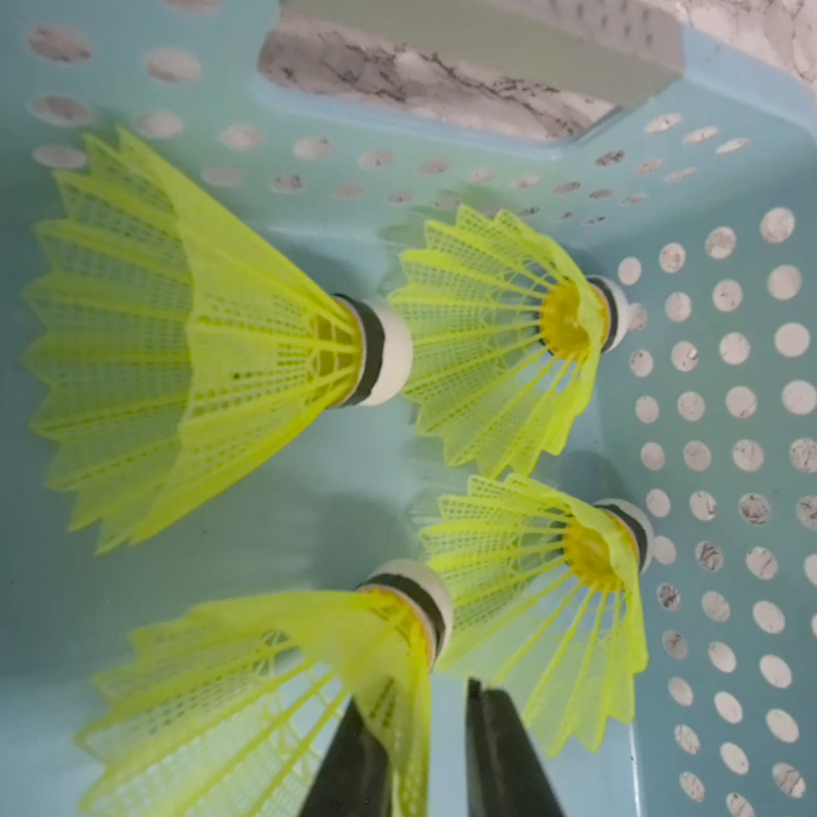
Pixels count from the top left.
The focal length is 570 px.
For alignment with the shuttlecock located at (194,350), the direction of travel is left.
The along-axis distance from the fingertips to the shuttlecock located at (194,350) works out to 13 millimeters.
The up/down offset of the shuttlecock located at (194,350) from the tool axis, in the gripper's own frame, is 55 millimeters up.
